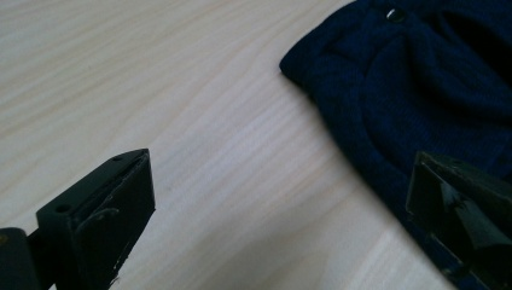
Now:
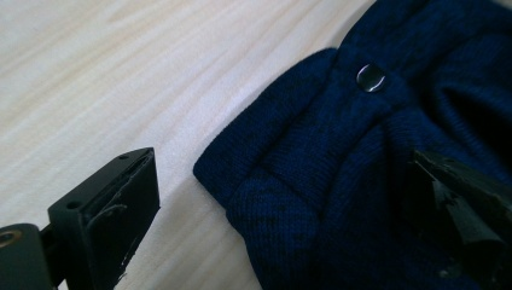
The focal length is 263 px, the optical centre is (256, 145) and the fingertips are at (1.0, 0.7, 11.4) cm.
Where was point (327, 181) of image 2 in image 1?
[368, 57]
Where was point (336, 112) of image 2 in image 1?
[373, 26]
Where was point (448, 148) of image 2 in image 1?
[447, 46]
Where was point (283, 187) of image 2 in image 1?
[341, 58]
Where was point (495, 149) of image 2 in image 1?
[482, 54]
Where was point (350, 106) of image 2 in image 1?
[382, 26]
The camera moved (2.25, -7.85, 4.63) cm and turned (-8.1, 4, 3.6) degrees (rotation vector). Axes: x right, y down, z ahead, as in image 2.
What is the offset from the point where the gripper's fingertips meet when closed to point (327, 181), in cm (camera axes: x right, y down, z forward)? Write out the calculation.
Same point in image 1: (368, 57)
Lens distortion: small
With the camera's turn undone = (368, 57) rotated by (8.1, -4, -3.6) degrees = (346, 10)
Disparity in y = 10 - 181 = -171 px
Pixels from centre = 10 - 145 = -135 px
Depth = (focal length * move down - pixels from centre * move ahead) / disparity = (263 * (-7.85) - (-135) * 4.63) / (-171) = (-2064.55 - (-625.05)) / (-171) = -1439.5 / (-171) = 8.4 cm
Right of the camera = (x - centre x) * depth / focal length = (327 - 256) * 8.4 / 263 = 2.3 cm
Down from the camera = (y - centre y) * depth / focal length = (181 - 145) * 8.4 / 263 = 1.1 cm
Offset = (right, down, depth) - fingertips = (2.3, 1.1, 8.4) - (1.0, 0.7, 11.4) = (1.3, 0.4, -3.0) cm
Would the fingertips close on that exact spot? maybe
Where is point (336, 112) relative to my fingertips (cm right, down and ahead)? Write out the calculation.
Same point in image 1: (373, 26)
Lens distortion: small
With the camera's turn undone = (373, 26) rotated by (8.1, -4, -3.6) degrees = (351, -25)
Disparity in y = -25 - 112 = -137 px
Pixels from centre = -25 - 145 = -170 px
Depth = (focal length * move down - pixels from centre * move ahead) / disparity = (263 * (-7.85) - (-170) * 4.63) / (-137) = (-2064.55 - (-787.1)) / (-137) = -1277.45 / (-137) = 9.3 cm
Right of the camera = (x - centre x) * depth / focal length = (336 - 256) * 9.3 / 263 = 2.8 cm
Down from the camera = (y - centre y) * depth / focal length = (112 - 145) * 9.3 / 263 = -1.2 cm
Offset = (right, down, depth) - fingertips = (2.8, -1.2, 9.3) - (1.0, 0.7, 11.4) = (1.8, -1.9, -2.1) cm
Would the fingertips close on that exact spot? no
